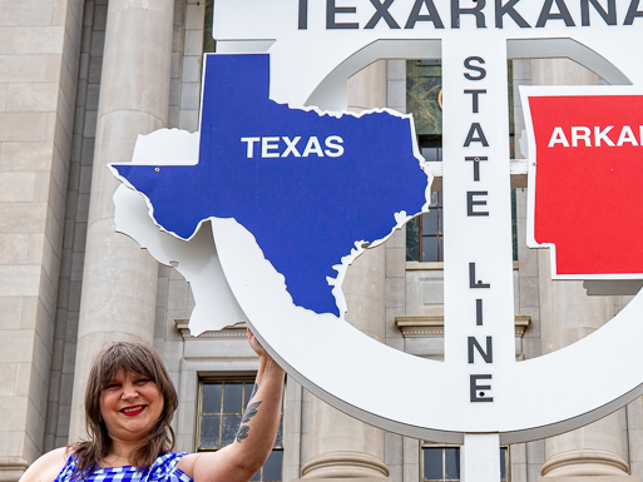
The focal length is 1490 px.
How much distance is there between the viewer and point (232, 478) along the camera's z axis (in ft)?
18.1

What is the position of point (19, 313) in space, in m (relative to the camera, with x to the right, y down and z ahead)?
(-4.10, 1.01, 20.88)

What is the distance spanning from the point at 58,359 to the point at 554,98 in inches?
636

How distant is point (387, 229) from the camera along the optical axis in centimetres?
627

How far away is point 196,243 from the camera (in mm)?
6185

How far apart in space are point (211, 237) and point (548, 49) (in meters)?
1.85

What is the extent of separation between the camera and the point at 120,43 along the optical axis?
2295 centimetres

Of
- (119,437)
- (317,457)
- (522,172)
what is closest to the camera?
(119,437)

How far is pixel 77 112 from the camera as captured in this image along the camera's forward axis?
23752 millimetres

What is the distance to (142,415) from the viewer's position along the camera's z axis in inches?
221

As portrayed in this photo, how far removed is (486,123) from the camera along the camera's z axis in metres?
6.60

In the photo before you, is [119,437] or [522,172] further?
[522,172]

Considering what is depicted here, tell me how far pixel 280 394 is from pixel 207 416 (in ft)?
52.7

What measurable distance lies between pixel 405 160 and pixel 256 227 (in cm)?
72

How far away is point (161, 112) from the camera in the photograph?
2284cm

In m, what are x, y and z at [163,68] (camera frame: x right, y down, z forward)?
(-2.35, -2.58, 23.04)

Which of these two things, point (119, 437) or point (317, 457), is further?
point (317, 457)

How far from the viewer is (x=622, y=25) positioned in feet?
22.0

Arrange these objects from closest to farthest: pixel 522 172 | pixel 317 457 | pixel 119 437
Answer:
1. pixel 119 437
2. pixel 522 172
3. pixel 317 457

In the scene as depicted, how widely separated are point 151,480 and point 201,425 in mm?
16039

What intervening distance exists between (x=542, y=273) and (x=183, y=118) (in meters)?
6.52

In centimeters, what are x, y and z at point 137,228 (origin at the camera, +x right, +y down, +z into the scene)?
(-74, -5, 617)

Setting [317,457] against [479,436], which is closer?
[479,436]
